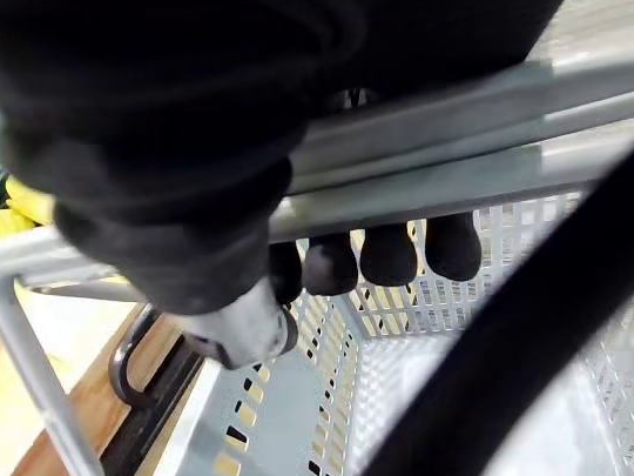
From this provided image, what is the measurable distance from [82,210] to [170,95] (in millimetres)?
22

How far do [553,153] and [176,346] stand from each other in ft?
1.389

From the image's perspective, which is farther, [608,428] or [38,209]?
[38,209]

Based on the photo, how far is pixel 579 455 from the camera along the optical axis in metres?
0.262

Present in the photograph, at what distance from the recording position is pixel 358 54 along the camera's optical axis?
0.064m

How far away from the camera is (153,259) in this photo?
5.8 centimetres

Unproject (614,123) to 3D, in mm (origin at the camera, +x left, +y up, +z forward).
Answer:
(-60, 23, 72)

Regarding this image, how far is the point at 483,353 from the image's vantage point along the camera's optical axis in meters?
0.061

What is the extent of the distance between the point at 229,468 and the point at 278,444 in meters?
0.048

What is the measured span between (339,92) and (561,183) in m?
0.051

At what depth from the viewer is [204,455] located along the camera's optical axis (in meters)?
0.185

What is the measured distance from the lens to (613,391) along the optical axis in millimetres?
261

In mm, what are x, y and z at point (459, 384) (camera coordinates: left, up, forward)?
(-25, -25, 60)

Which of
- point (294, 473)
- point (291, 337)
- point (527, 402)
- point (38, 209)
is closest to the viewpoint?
point (527, 402)

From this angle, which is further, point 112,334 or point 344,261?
point 112,334

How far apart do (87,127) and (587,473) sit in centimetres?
36.3

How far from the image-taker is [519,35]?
0.061 meters

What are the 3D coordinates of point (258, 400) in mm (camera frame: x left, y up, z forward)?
(38, -105, 228)

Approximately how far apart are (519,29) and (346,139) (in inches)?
1.41

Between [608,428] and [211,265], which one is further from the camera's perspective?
[608,428]

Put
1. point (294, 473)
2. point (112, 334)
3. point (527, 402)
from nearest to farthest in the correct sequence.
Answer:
point (527, 402)
point (294, 473)
point (112, 334)

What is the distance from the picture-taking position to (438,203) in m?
0.081

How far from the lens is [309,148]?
0.268 ft
